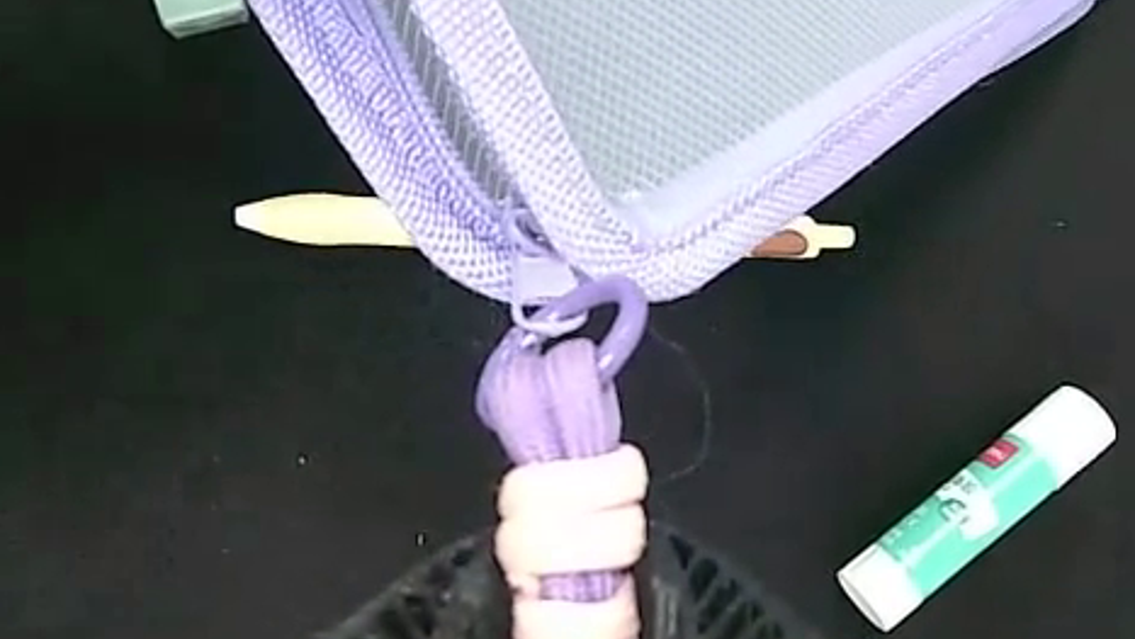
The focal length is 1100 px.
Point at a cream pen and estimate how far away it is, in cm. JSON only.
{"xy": [309, 219], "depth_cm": 24.7}
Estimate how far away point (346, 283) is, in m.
0.254
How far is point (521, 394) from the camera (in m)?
0.120
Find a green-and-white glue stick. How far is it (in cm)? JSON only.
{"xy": [978, 506], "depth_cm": 29.9}
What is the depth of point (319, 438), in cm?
25.8
